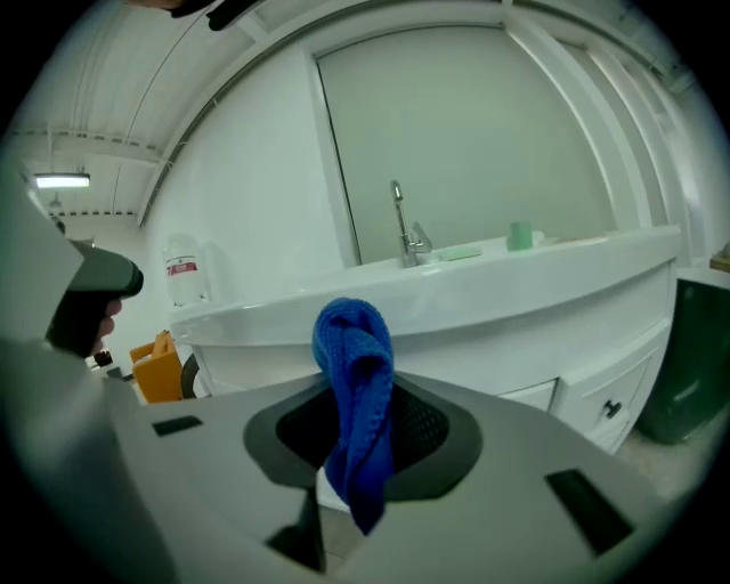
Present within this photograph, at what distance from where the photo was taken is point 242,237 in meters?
0.846

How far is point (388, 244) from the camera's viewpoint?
2.613 ft

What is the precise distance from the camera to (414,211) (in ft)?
2.435

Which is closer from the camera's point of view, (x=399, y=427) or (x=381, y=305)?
(x=399, y=427)

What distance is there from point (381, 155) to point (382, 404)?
3.207 feet

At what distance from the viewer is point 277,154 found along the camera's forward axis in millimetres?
721

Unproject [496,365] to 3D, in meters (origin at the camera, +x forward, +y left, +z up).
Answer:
(0.137, -0.127, -0.077)

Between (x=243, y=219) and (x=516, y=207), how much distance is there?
141.7 centimetres

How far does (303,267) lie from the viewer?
0.746 meters

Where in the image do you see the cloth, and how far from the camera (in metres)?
[354, 341], 0.084 metres

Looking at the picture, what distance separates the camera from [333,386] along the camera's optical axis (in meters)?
0.079

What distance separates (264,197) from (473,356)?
3.442 ft

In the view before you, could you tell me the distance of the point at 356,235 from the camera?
83.0cm

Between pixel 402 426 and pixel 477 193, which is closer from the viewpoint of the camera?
pixel 402 426

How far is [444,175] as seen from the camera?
67.8 cm

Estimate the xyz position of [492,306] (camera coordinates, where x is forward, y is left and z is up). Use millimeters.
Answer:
(114, -95, -14)

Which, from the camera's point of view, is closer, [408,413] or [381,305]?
[408,413]

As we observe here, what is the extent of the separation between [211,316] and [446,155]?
1.005 metres
